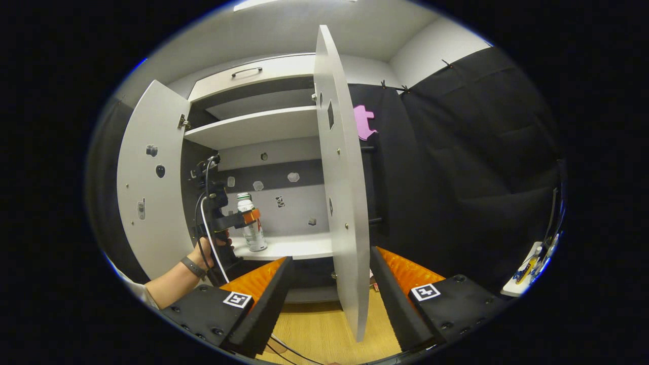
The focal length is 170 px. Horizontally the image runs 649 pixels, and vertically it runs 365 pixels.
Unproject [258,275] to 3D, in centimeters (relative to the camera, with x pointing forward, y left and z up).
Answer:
(10.4, 5.4, -8.1)

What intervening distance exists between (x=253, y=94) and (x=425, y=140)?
0.997m

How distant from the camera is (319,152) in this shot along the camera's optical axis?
72.8 centimetres

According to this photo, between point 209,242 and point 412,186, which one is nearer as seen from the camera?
point 209,242

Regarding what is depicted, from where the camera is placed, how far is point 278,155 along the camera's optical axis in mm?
714

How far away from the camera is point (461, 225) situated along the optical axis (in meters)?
0.669

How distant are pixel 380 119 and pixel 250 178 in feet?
2.795

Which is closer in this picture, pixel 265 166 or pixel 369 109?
pixel 265 166

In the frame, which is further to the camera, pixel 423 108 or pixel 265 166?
pixel 423 108

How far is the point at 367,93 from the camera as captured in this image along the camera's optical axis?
0.904m

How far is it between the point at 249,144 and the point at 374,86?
937mm

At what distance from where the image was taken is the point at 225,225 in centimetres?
29.6

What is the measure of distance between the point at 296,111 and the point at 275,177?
15.71 inches

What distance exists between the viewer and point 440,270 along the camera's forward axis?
0.751m

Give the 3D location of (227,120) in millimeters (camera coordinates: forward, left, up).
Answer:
(379, 290, 220)

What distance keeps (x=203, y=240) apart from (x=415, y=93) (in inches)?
53.73

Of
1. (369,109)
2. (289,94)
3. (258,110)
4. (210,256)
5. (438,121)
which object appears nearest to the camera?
(210,256)

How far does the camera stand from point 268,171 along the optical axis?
714 millimetres

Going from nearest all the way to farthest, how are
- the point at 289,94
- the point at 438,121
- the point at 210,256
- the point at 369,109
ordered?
the point at 210,256
the point at 289,94
the point at 438,121
the point at 369,109

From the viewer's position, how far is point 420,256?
35.84 inches

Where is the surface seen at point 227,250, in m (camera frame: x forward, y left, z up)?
(0.330, 0.250, -0.187)

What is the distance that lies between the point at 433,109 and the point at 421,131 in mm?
204

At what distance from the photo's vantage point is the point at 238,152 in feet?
2.255
